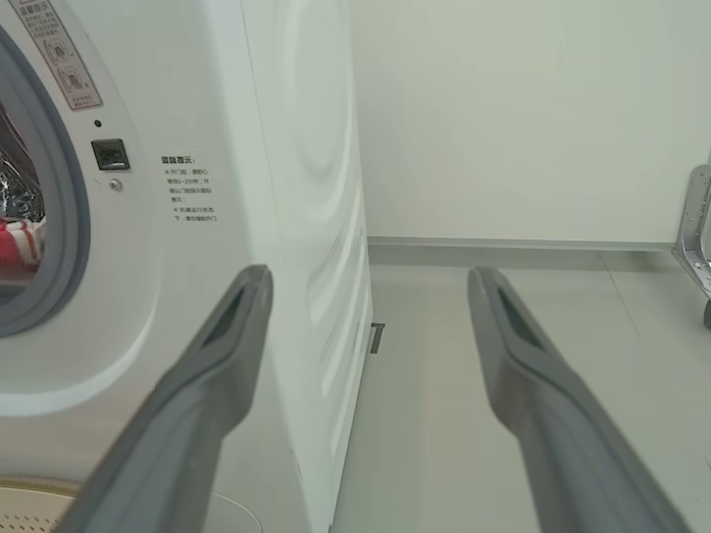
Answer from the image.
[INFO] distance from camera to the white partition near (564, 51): 32in
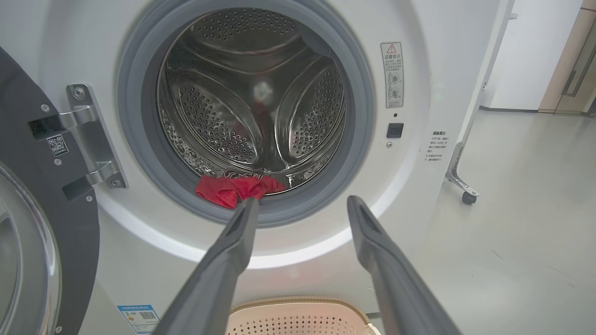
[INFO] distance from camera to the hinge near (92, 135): 11in
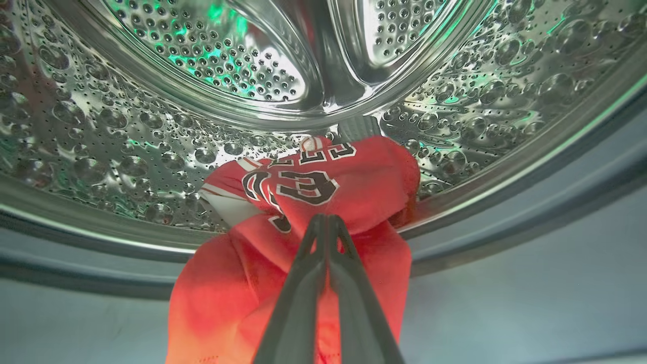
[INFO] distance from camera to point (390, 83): 13in
